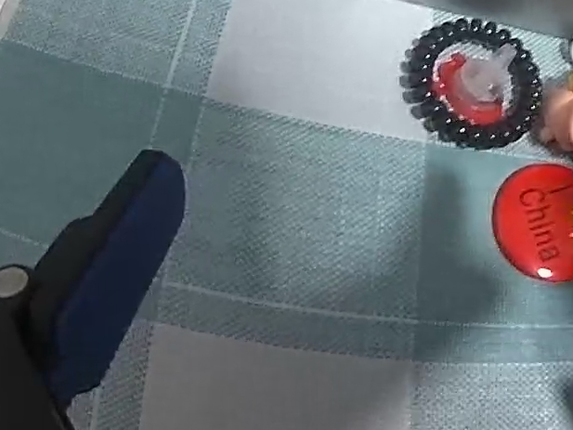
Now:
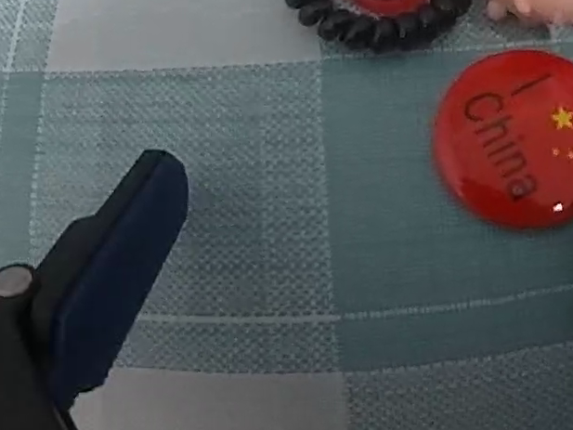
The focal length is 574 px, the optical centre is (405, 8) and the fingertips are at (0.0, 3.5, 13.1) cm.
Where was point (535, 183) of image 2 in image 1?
[557, 252]
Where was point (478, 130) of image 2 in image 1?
[526, 212]
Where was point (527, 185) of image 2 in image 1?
[552, 253]
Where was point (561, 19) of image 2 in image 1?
out of view
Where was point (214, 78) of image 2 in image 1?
[348, 137]
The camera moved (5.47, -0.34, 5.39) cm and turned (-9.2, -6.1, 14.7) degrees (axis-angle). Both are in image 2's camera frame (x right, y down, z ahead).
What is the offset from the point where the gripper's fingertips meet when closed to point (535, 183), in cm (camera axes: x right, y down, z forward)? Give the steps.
Match in image 1: (557, 252)
Lens distortion: too large to triangulate
Depth by eye ≈ 11.9 cm
Right of the camera ≈ 2.8 cm
Down from the camera ≈ 3.8 cm
From the fingertips = (right, down, depth) - fingertips = (2.8, 3.8, 11.9) - (0.0, 3.5, 13.1) = (2.8, 0.3, -1.2) cm
Would the fingertips close on that exact spot? maybe
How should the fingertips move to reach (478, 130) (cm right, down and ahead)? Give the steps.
Match in image 1: (526, 212)
Lens distortion: too large to triangulate
Depth by eye ≈ 12.5 cm
Right of the camera = (x - centre x) × depth / focal length = (478 - 405) × 12.5 / 574 = 1.6 cm
Down from the camera = (y - centre y) × depth / focal length = (130 - 8) × 12.5 / 574 = 2.7 cm
From the fingertips = (right, down, depth) - fingertips = (1.6, 2.7, 12.5) - (0.0, 3.5, 13.1) = (1.6, -0.8, -0.6) cm
Would the fingertips close on that exact spot? yes
